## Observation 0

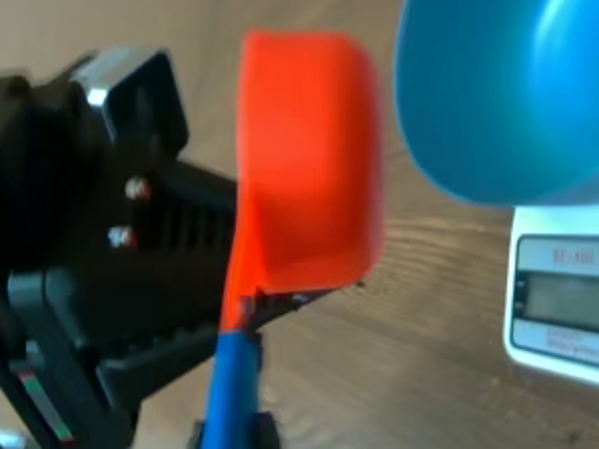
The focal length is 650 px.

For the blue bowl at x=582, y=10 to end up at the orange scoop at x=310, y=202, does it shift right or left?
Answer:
left
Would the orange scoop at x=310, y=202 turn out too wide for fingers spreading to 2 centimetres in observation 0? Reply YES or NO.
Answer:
YES.
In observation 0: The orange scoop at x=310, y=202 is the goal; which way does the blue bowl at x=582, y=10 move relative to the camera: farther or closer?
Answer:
closer
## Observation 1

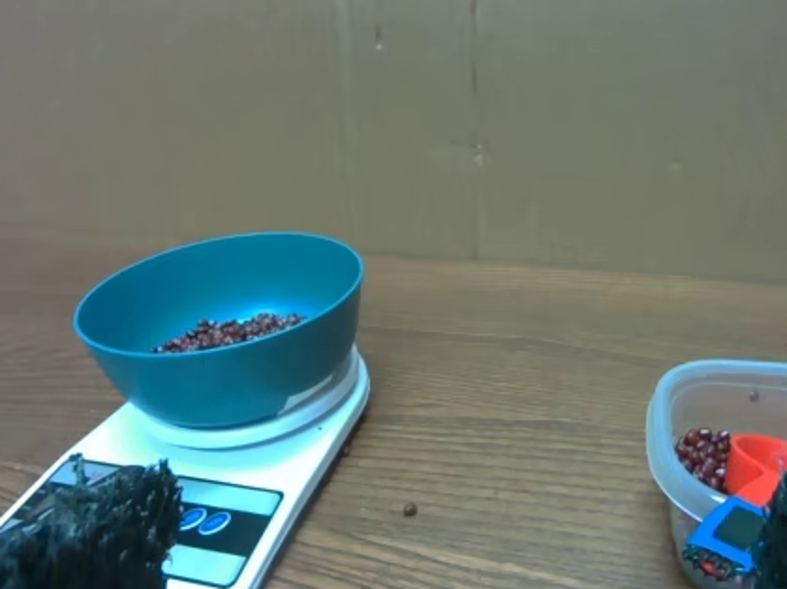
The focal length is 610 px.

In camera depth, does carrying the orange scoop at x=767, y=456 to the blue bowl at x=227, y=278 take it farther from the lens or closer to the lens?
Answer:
farther
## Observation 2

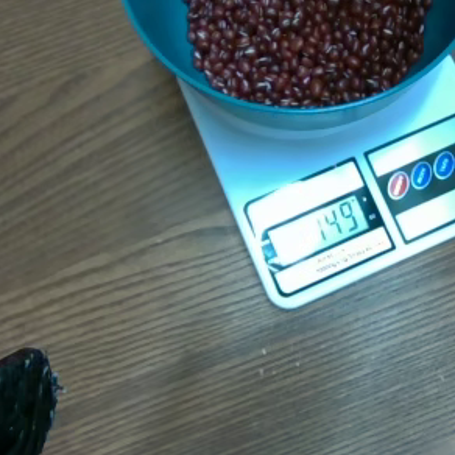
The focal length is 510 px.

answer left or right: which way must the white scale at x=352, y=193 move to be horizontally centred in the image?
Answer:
left
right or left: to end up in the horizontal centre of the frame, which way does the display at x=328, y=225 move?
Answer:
left
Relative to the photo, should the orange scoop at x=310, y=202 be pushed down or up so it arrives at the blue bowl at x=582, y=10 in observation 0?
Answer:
up
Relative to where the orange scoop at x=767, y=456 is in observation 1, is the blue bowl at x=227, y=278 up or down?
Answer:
up
